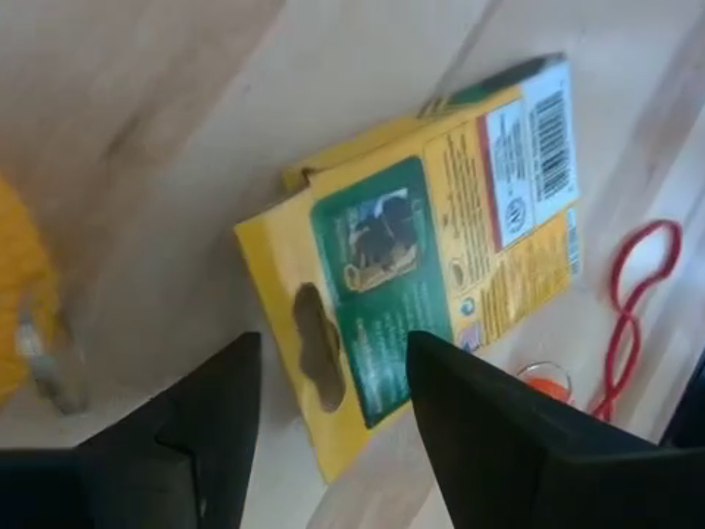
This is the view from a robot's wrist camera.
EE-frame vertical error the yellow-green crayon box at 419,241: Up: 2.2 centimeters.
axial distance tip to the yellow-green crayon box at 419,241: 1.4 centimeters.
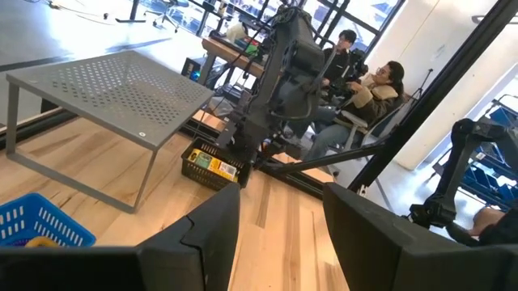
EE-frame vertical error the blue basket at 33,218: Down: 15.5 centimeters.
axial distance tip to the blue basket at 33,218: 20.0 centimeters.
